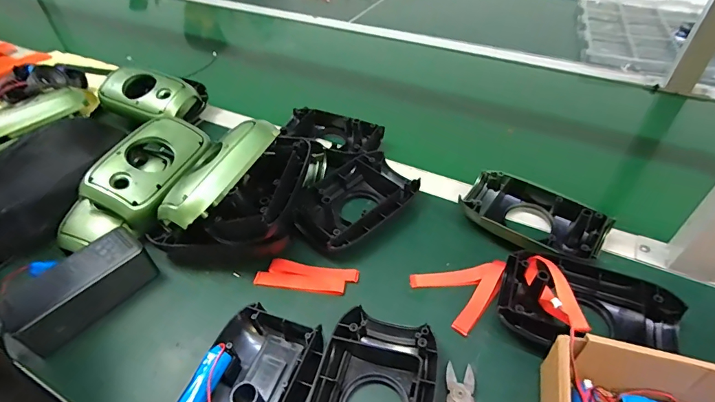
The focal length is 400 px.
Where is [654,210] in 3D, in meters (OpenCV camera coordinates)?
(0.600, 0.020, 0.807)

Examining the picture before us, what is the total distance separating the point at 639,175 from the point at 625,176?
0.026 metres

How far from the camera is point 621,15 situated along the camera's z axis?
920 mm

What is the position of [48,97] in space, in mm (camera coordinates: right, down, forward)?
(-463, -155, 597)

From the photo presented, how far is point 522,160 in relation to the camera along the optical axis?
100.5 centimetres

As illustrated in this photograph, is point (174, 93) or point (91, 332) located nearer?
point (91, 332)

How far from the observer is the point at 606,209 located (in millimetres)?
872

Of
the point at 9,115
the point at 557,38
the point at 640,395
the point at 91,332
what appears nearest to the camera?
the point at 640,395

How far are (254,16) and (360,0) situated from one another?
0.344 meters

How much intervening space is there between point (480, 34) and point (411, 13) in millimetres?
203

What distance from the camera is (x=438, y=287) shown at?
42.8cm

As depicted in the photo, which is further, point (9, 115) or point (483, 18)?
point (483, 18)

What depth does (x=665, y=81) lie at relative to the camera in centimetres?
70.3

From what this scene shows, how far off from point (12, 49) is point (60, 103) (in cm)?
49.6

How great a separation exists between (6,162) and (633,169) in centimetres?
106.0

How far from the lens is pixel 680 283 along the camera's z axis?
430 mm

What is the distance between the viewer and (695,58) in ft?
2.162

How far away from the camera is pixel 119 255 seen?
41.5cm

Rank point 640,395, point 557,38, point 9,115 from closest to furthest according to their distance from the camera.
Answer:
point 640,395 → point 9,115 → point 557,38

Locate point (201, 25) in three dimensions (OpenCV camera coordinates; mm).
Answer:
(-672, -756, 1722)

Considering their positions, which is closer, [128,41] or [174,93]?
[174,93]

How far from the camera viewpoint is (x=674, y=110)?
0.718 m

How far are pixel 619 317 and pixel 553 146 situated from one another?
2.064 feet
